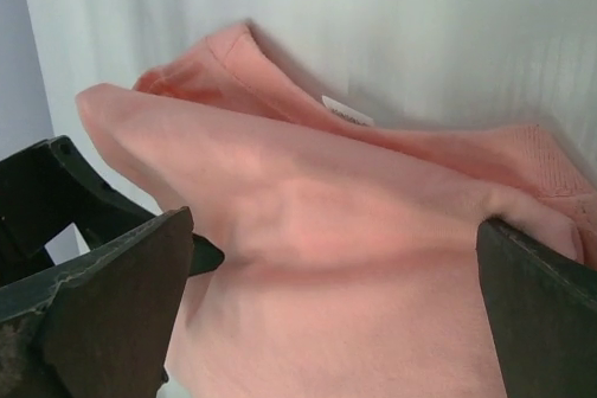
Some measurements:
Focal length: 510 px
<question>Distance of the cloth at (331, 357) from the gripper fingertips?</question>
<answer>About 7.1 cm.</answer>
